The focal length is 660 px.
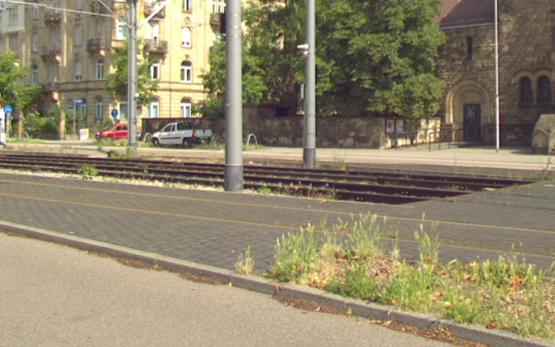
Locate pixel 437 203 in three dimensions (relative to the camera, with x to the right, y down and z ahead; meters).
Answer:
(2.55, 0.45, 10.46)

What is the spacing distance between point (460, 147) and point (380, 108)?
17.3 ft

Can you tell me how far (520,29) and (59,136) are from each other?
3971 centimetres

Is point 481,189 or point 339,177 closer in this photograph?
point 481,189

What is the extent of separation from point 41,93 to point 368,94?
4782cm

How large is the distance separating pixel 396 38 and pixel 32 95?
4747 centimetres

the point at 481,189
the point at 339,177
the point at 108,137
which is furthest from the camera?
the point at 108,137

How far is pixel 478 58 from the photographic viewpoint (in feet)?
124

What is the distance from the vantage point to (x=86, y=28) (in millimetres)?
65431

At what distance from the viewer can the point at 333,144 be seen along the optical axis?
3726 cm

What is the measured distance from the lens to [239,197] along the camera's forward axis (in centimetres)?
1163

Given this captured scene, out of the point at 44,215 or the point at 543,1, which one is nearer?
the point at 44,215

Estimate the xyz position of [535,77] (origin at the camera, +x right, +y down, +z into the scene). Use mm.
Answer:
(14284, -5182, 35569)

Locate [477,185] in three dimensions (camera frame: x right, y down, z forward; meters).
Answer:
(4.18, 0.22, 13.71)

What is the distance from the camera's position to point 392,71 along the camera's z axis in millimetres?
33799

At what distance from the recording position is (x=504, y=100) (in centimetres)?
3689

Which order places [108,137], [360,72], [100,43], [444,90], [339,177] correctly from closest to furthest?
[339,177]
[360,72]
[444,90]
[108,137]
[100,43]

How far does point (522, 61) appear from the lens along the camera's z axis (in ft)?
118

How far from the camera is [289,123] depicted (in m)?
39.5

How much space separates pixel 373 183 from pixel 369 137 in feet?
66.7

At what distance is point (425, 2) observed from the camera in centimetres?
3409

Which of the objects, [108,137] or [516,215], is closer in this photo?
[516,215]

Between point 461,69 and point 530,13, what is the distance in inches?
200
